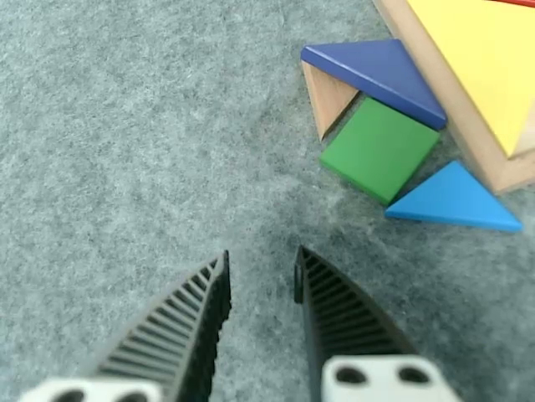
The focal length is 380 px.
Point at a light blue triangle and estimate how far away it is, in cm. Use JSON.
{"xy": [456, 200], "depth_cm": 13.5}
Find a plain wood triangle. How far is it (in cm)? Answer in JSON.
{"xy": [330, 95], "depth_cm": 16.3}
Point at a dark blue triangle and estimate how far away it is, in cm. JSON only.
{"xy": [380, 70], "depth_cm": 15.6}
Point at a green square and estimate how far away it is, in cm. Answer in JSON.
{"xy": [380, 150], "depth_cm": 14.8}
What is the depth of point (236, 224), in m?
0.163
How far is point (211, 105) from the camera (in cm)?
18.1
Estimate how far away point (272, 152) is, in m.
0.168
